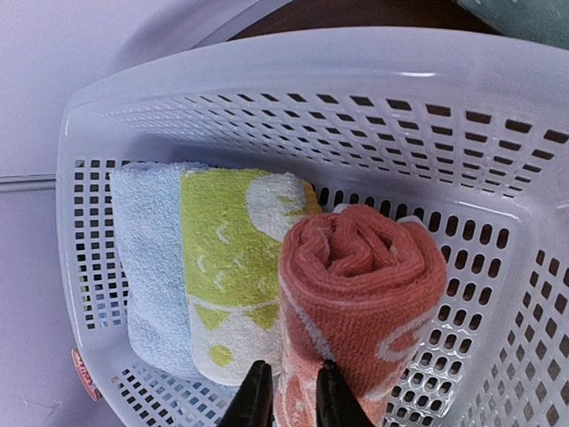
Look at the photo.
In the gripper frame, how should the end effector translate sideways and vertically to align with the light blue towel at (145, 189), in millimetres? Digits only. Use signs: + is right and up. [-100, 25]
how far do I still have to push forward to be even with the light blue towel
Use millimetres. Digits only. 117
